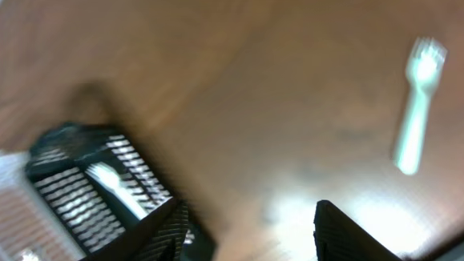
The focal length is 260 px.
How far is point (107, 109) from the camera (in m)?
0.413
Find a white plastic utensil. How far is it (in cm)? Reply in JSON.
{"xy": [426, 58], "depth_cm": 31.5}
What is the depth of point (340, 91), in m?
0.341
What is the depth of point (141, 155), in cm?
41.3
